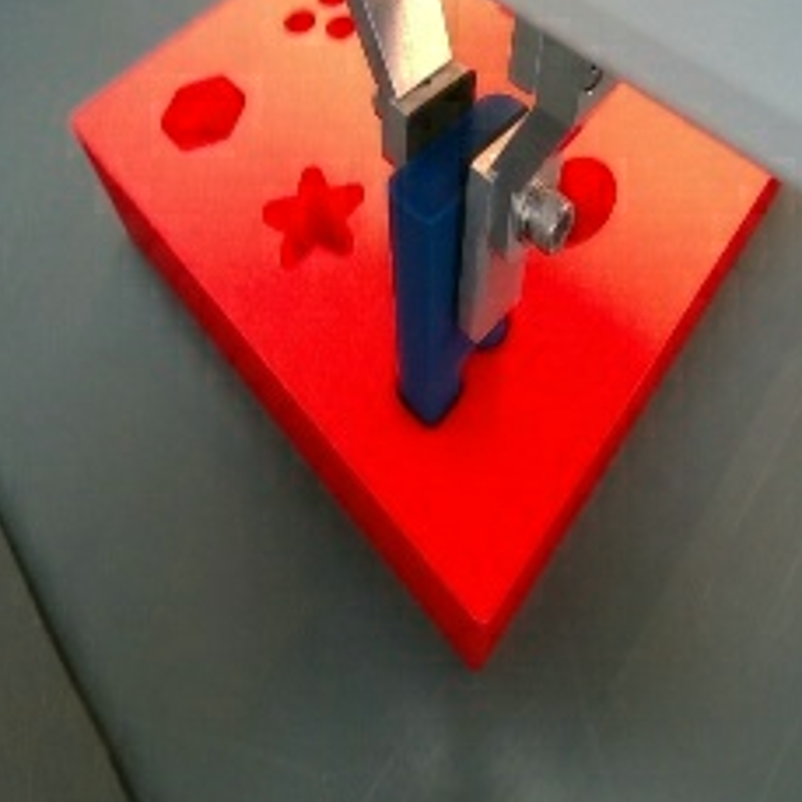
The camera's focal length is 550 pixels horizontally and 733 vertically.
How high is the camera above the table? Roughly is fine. 19 centimetres.
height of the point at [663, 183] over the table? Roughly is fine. 5 centimetres.
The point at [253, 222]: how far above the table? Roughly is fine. 5 centimetres.
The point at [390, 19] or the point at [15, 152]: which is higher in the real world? The point at [390, 19].
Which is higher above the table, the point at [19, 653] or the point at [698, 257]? The point at [698, 257].
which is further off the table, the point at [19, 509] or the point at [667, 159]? The point at [667, 159].
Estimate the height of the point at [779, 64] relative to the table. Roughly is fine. 16 centimetres.
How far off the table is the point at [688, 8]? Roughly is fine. 16 centimetres.
